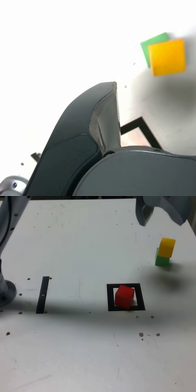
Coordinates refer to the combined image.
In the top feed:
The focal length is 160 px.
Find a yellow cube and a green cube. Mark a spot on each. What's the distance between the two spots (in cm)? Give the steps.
Yellow cube: at (167, 57), depth ≈ 21.5 cm
Green cube: at (146, 47), depth ≈ 23.3 cm
Difference in the image plane ≈ 3.1 cm
Depth difference = 23.3 - 21.5 = 1.8 cm
Total distance = √(difference in the image plane² + depth difference²) = √(3.1² + 1.8²) = 3.6 cm
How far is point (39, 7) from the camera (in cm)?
26.8
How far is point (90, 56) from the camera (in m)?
0.286
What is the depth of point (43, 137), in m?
0.364
